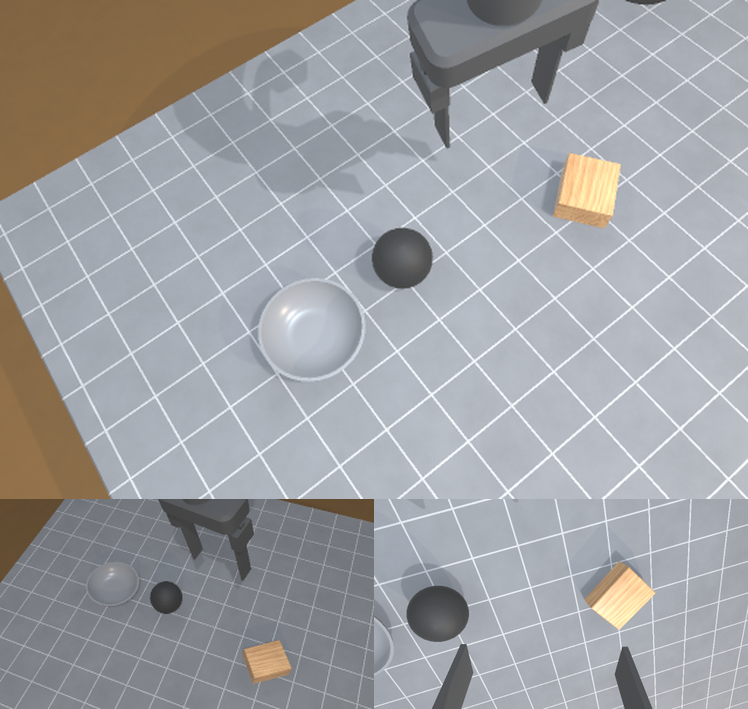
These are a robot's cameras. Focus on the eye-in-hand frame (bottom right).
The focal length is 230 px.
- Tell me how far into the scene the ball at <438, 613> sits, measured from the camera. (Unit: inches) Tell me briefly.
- Close to 8.4 inches.
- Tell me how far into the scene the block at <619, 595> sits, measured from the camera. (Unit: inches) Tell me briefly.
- Close to 10.9 inches.
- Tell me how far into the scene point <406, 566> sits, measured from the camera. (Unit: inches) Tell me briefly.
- Close to 9.5 inches.
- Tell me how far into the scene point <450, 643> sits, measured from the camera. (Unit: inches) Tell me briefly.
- Close to 11.3 inches.
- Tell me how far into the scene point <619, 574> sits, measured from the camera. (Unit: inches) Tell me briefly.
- Close to 10.7 inches.
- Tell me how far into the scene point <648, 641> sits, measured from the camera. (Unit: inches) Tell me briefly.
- Close to 14.0 inches.
